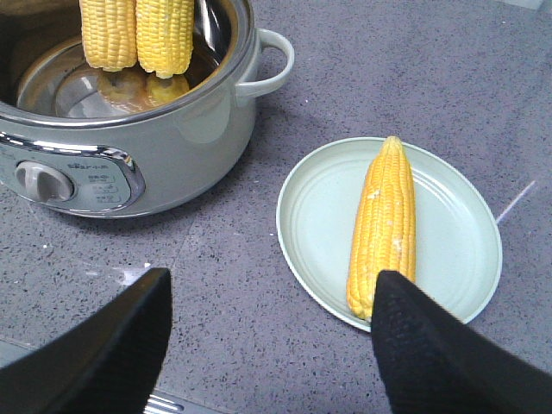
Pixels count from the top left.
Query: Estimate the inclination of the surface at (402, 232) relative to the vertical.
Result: approx. 77 degrees
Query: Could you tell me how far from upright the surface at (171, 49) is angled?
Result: approx. 19 degrees
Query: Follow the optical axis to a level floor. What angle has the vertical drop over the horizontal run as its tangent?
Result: approx. 58 degrees
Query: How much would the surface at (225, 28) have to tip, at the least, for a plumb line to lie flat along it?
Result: approx. 11 degrees
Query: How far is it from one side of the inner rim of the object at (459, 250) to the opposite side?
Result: approx. 18.5 cm
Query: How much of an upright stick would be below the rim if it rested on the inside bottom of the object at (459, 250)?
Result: approx. 2.1 cm
